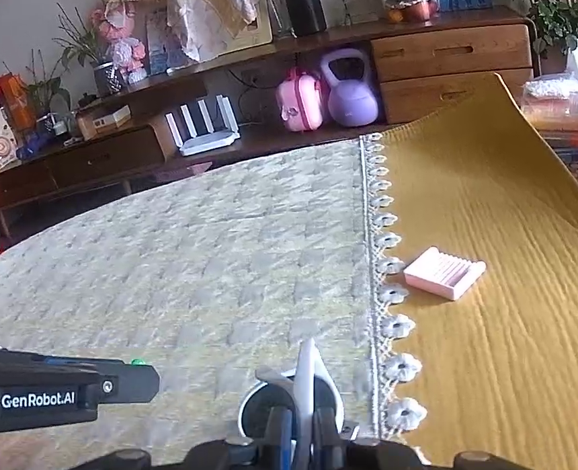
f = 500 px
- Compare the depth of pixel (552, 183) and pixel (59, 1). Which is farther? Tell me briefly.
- The more distant is pixel (59, 1).
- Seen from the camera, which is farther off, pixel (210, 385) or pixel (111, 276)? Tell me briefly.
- I think pixel (111, 276).
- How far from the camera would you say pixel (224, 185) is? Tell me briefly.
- Roughly 597 mm.
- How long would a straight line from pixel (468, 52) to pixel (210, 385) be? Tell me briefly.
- 1437 mm
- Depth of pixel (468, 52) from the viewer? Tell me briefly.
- It's 1422 mm away.
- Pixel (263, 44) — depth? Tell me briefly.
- Close to 1828 mm.
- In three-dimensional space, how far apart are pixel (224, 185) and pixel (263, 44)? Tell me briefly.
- I get 1405 mm.
